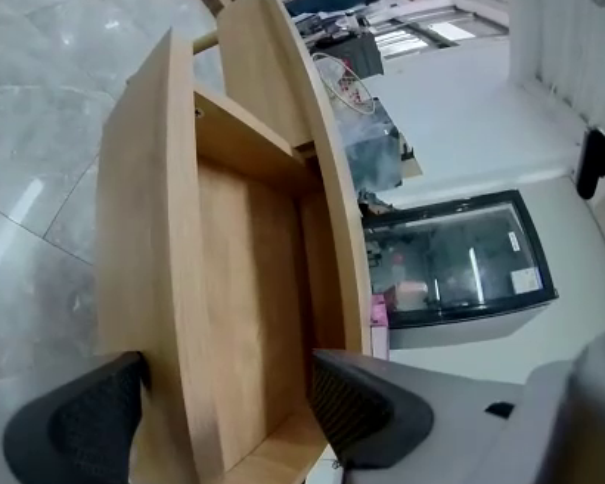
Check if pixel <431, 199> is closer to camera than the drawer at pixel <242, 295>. no
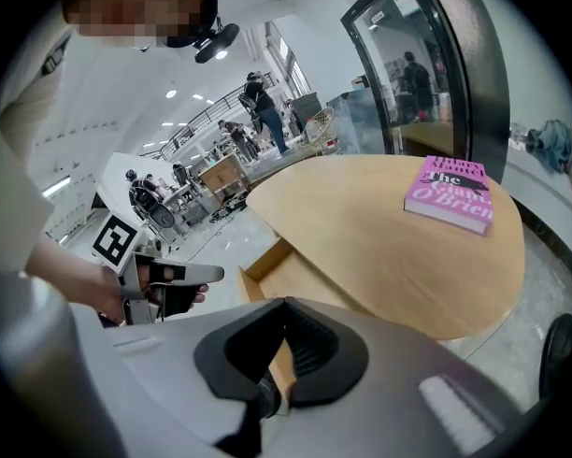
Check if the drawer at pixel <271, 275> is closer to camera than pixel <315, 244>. no
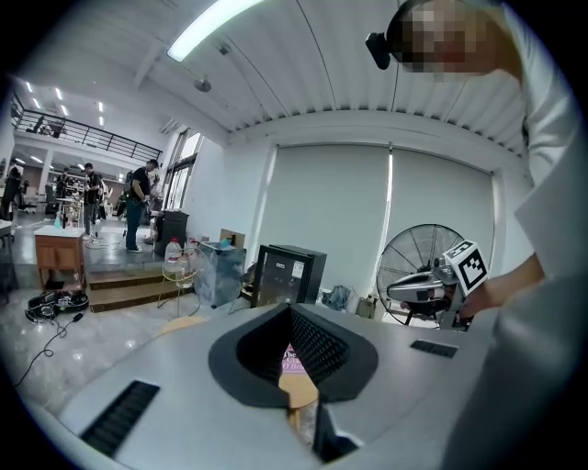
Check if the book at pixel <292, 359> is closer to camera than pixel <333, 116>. yes
